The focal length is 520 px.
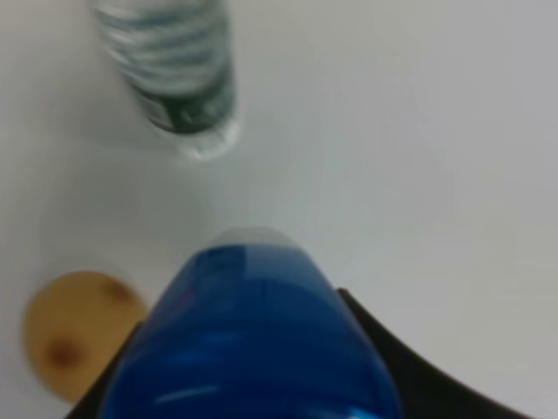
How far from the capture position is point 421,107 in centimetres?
33.3

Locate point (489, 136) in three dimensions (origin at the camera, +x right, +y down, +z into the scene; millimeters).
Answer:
(132, -47, 329)

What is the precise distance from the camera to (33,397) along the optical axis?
289 mm

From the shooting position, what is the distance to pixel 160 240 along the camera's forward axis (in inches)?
12.28

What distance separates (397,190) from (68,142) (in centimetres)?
20.2

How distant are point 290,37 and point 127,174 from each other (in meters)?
0.135

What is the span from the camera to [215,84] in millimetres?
268

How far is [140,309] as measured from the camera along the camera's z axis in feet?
0.974

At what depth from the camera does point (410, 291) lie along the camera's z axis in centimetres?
30.7

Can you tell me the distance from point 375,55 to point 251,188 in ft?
0.384

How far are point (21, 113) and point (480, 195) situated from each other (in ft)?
0.929

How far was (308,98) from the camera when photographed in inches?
13.08

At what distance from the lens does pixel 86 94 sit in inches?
12.94

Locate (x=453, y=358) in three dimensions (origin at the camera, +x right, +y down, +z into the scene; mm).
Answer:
(100, 82, 299)

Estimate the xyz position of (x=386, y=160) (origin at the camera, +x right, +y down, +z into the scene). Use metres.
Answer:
(0.068, -0.032, 0.325)

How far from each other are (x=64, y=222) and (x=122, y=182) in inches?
1.59

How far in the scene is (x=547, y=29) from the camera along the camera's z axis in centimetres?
34.3

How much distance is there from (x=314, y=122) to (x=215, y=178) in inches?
2.79
